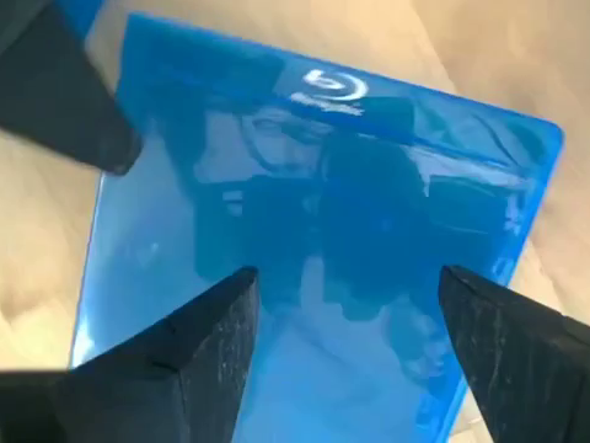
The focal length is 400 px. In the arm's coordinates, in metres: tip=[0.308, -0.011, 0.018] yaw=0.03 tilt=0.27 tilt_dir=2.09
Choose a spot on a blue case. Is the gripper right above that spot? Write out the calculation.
Blue case: pixel (323, 222)
Going straight down, the gripper lands at: (351, 269)
Error right in the image ≈ -0.010 m
Error up in the image ≈ 0.016 m
Image right, in the arm's axes = (cos(yaw), sin(yaw)) = (cos(0.03), sin(0.03)) = (1.000, 0.030)
Image up, in the arm's axes = (-sin(yaw), cos(yaw)) = (-0.030, 1.000)
Move = error right × image right + error up × image up = -0.010 × (1.000, 0.030) + 0.016 × (-0.030, 1.000) = (-0.010, 0.016) m
New position = tip + move = (0.308, -0.011) + (-0.010, 0.016) = (0.298, 0.005) m
Length of the move = √((-0.010)² + 0.016²) = 0.019 m
Lined up (within 0.02 m)? 0.019 < 0.02, so yes
